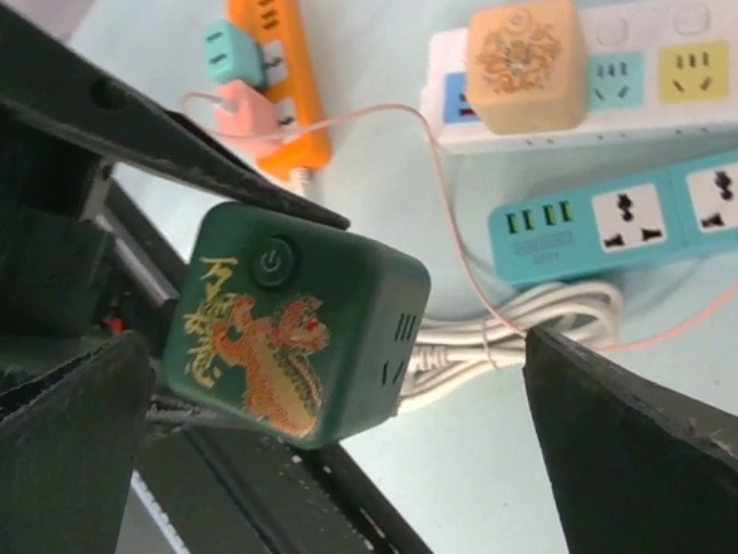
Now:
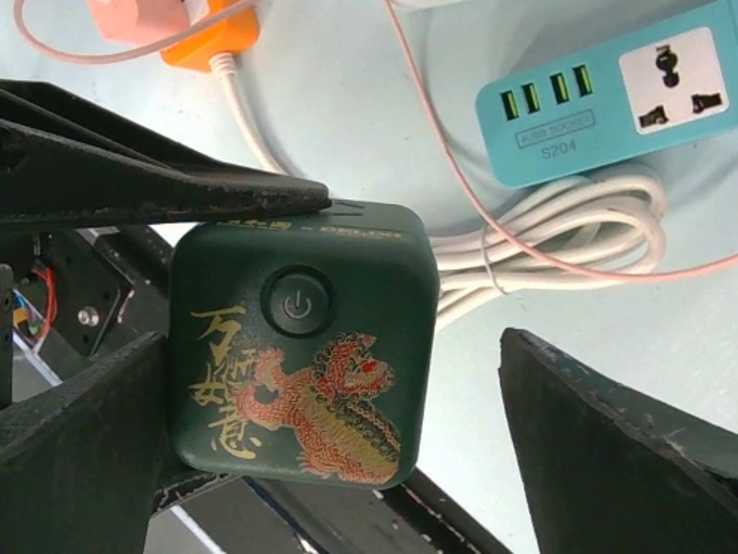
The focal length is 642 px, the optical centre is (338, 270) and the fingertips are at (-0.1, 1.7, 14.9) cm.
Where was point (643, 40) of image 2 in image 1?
[609, 188]
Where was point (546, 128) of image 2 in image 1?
[537, 242]
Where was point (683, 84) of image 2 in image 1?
[635, 220]
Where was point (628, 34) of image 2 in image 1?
[599, 184]
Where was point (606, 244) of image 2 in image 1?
[578, 331]
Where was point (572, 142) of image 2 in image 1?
[555, 253]
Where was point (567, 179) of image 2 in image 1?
[551, 283]
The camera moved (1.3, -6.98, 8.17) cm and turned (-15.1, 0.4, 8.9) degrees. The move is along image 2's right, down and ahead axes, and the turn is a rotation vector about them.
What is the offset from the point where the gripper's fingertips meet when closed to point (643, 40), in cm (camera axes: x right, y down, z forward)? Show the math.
In image 1: (609, 188)
Lens distortion: small
Corrected for the turn = (609, 188) rotated by (15.1, -0.4, -8.9) degrees = (595, -39)
Parallax in y = -39 − 40 = -79 px
Pixels from centre = -39 − 270 = -309 px
Depth = (focal length × move down − pixels from centre × move ahead) / parallax = (642 × (-6.98) − (-309) × 8.17) / (-79) = (-4481.16 − (-2524.53)) / (-79) = -1956.63 / (-79) = 24.8 cm
Right of the camera ≈ 11.9 cm
Down from the camera ≈ -9.0 cm
From the fingertips = (right, down, depth) − fingertips = (11.9, -9.0, 24.8) − (-0.1, 1.7, 14.9) = (12.0, -10.7, 9.9) cm
Between the fingers? no
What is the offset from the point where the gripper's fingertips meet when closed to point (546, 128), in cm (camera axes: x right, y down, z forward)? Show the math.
In image 1: (537, 242)
Lens distortion: small
Corrected for the turn = (537, 242) rotated by (15.1, -0.4, -8.9) degrees = (522, 35)
Parallax in y = 35 − 128 = -93 px
Pixels from centre = 35 − 270 = -235 px
Depth = (focal length × move down − pixels from centre × move ahead) / parallax = (642 × (-6.98) − (-235) × 8.17) / (-93) = (-4481.16 − (-1919.95)) / (-93) = -2561.21 / (-93) = 27.5 cm
Right of the camera = (x − centre x) × depth / focal length = (546 − 338) × 27.5 / 642 = 8.9 cm
Down from the camera = (y − centre y) × depth / focal length = (128 − 270) × 27.5 / 642 = -6.1 cm
From the fingertips = (right, down, depth) − fingertips = (8.9, -6.1, 27.5) − (-0.1, 1.7, 14.9) = (9.0, -7.8, 12.6) cm
Between the fingers? no
